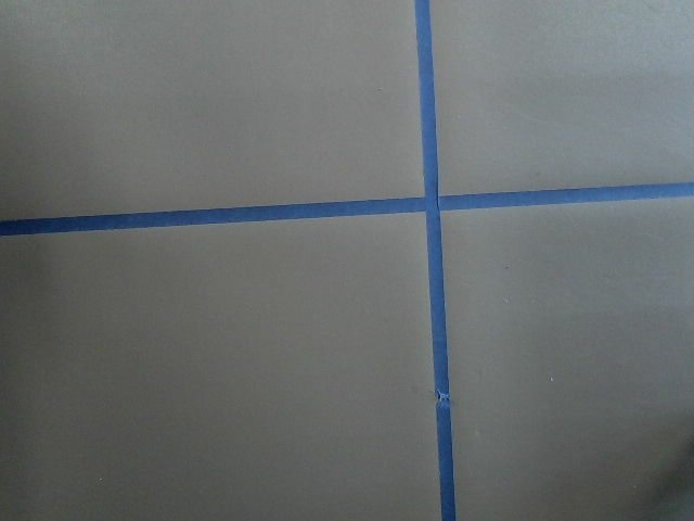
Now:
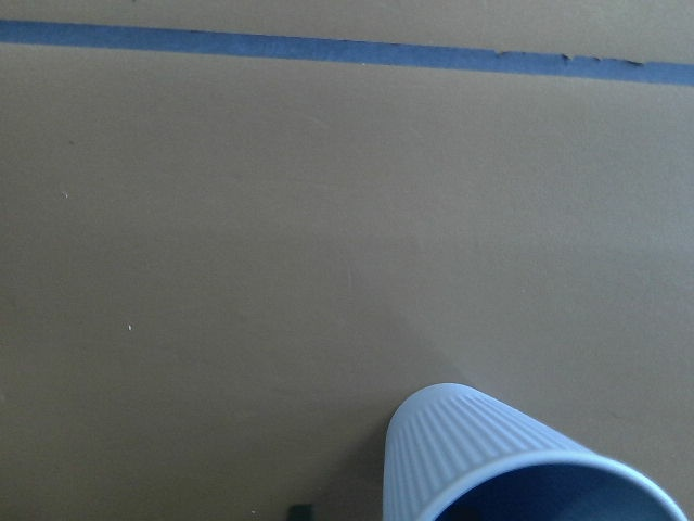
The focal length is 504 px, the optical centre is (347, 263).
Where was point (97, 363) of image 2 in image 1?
[533, 403]
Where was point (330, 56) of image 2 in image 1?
[660, 195]
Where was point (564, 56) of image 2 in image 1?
out of view
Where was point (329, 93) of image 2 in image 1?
[662, 218]
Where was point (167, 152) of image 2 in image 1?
[566, 267]
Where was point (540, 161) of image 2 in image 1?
out of view
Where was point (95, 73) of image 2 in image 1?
[518, 222]
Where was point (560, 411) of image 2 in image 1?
out of view
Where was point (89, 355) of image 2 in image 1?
[528, 399]
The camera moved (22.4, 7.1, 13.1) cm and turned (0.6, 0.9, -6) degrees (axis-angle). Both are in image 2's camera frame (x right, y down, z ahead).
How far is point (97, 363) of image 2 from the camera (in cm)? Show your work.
Same point in image 1: (533, 403)
Lens distortion: small
Without the rotation = (533, 403) rotated by (-0.6, -0.9, 6) degrees = (509, 426)
Disparity in x = 509 - 97 = 412 px
Pixels from centre = 509 - 347 = 162 px
Depth = (focal length * move right - pixels from centre * move ahead) / disparity = (504 * 22.4 - 162 * 13.1) / 412 = (11289.6 - 2122.2) / 412 = 9167.4 / 412 = 22.3 cm
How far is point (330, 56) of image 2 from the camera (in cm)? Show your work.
Same point in image 1: (660, 195)
Lens distortion: small
Without the rotation = (660, 195) rotated by (-0.6, -0.9, 6) degrees = (654, 233)
Disparity in x = 654 - 330 = 324 px
Pixels from centre = 654 - 347 = 307 px
Depth = (focal length * move right - pixels from centre * move ahead) / disparity = (504 * 22.4 - 307 * 13.1) / 324 = (11289.6 - 4021.7) / 324 = 7267.9 / 324 = 22.4 cm
